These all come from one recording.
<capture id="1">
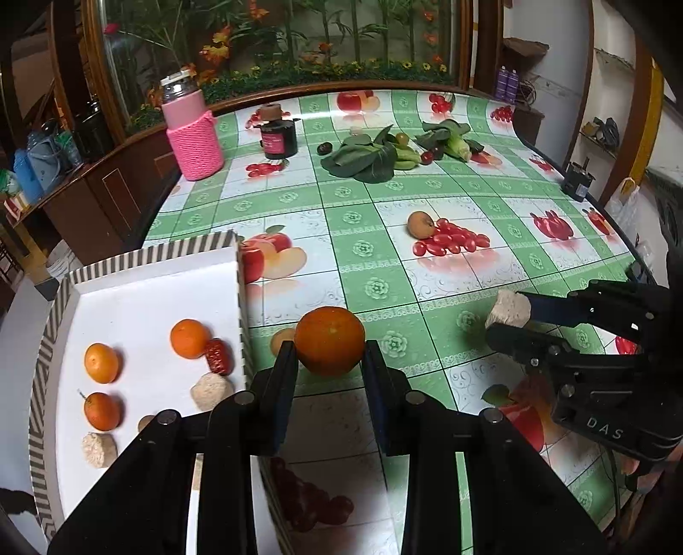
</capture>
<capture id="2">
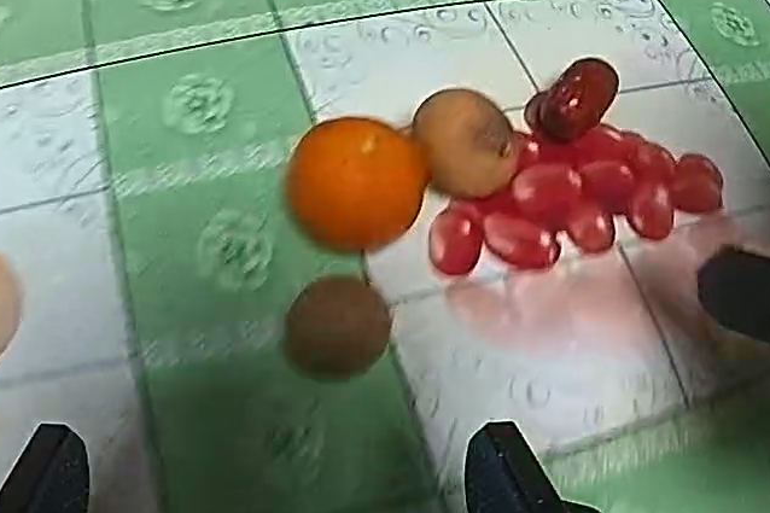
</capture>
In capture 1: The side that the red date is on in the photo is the left.
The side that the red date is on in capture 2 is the right.
